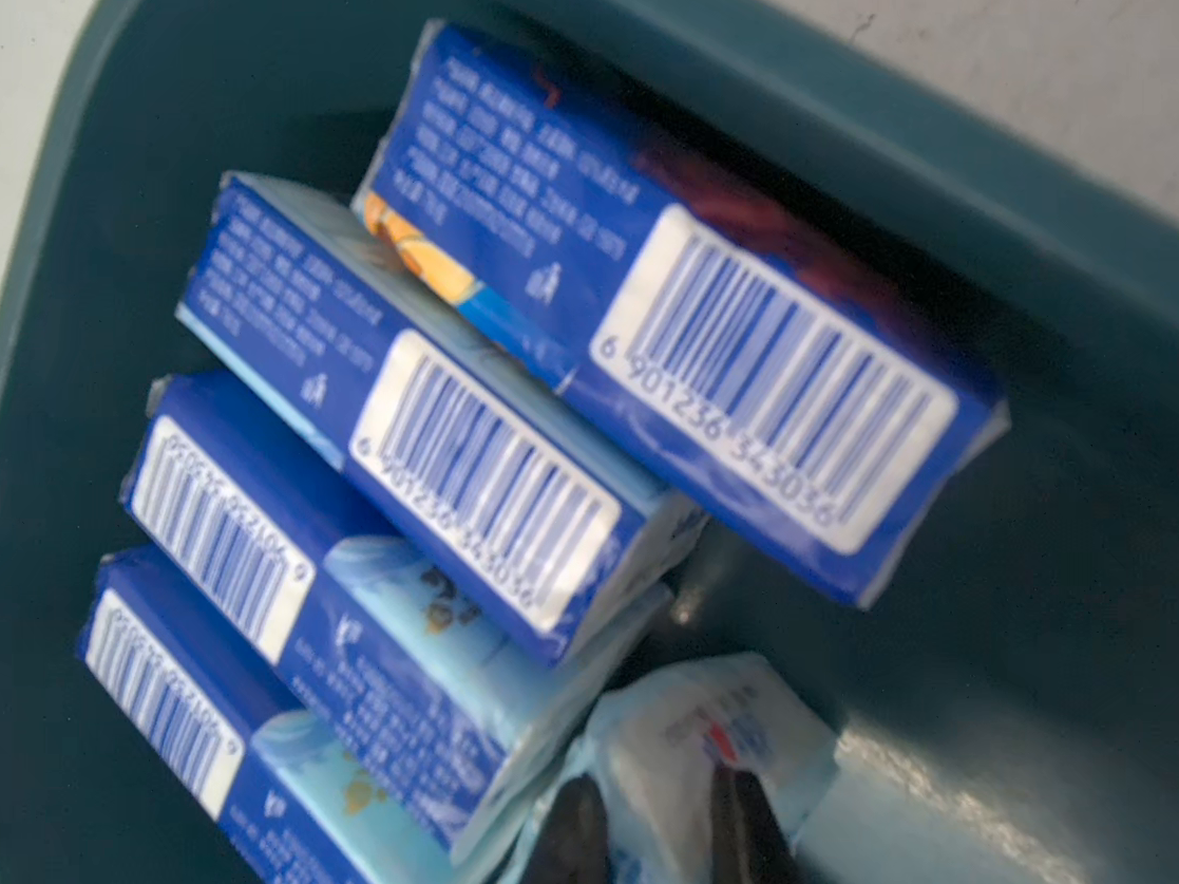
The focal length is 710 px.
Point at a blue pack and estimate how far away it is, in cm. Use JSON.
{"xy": [739, 353], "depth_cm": 7.4}
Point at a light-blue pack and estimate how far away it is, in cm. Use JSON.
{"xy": [345, 860], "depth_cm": 9.9}
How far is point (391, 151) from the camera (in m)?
0.087
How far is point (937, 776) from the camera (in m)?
0.122
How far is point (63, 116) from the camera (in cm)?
9.1
